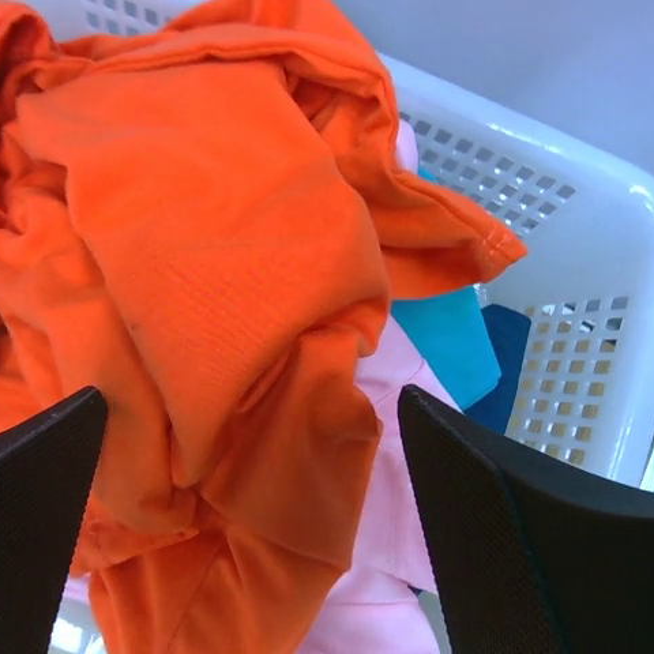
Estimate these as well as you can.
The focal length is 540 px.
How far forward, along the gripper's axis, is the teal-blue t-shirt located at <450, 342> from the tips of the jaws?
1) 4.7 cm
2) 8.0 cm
2
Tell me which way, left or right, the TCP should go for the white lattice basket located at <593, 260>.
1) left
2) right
2
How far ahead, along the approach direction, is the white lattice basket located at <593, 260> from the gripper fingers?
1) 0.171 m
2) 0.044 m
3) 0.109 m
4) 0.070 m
3
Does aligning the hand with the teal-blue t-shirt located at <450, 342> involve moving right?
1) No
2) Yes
2
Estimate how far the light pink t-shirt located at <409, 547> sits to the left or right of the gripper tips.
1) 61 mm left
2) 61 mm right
2
